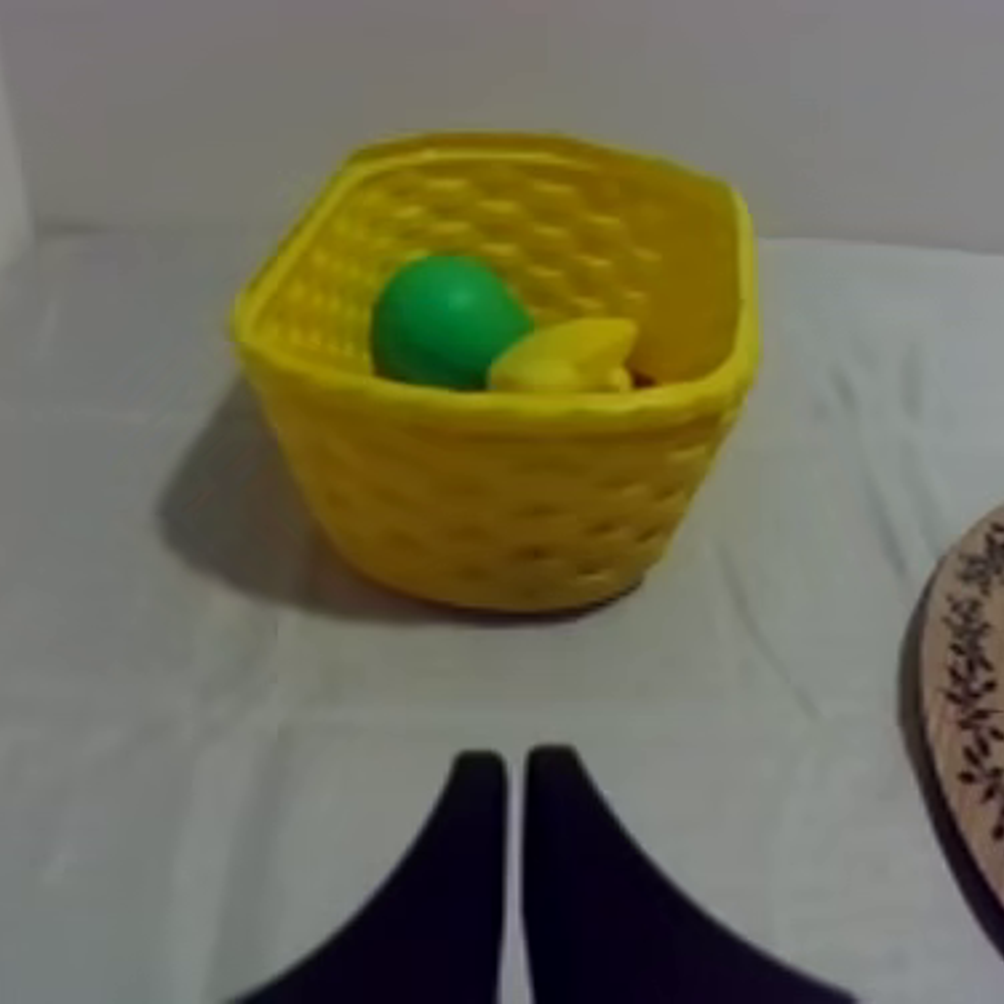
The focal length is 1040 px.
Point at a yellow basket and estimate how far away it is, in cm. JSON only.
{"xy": [506, 495], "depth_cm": 33.9}
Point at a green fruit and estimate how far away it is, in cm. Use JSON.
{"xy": [449, 316], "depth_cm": 42.9}
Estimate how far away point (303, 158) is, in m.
0.63
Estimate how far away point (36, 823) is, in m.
0.32
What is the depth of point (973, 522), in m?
0.43
